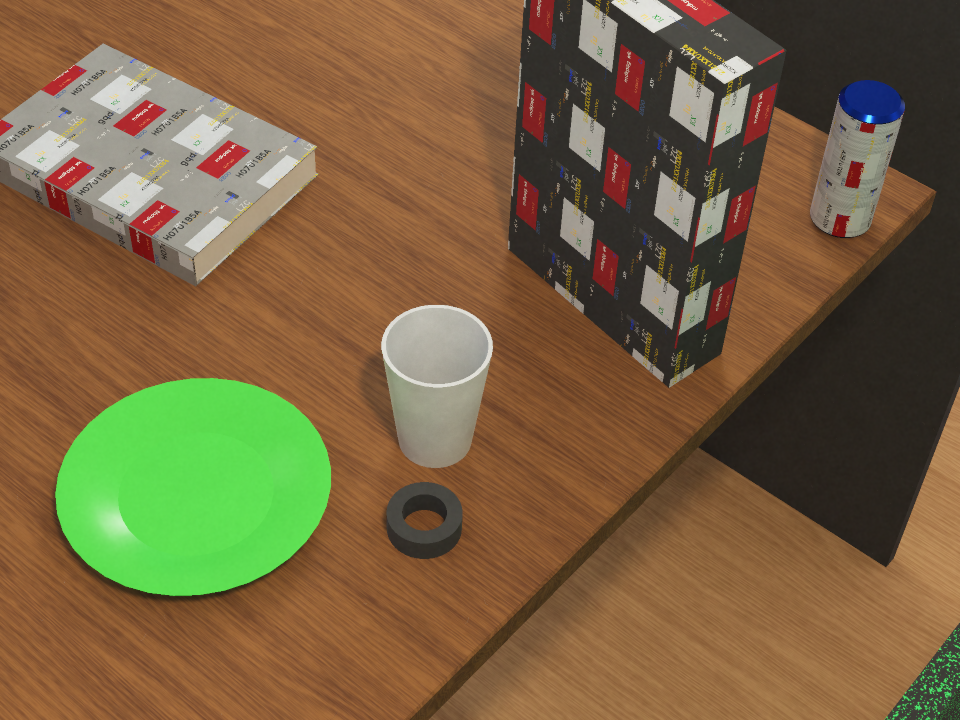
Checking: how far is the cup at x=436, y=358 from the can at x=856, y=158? Around 0.39m
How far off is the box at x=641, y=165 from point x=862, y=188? Around 0.27m
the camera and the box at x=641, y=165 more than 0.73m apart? Yes
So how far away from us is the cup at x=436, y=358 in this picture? Around 1.23m
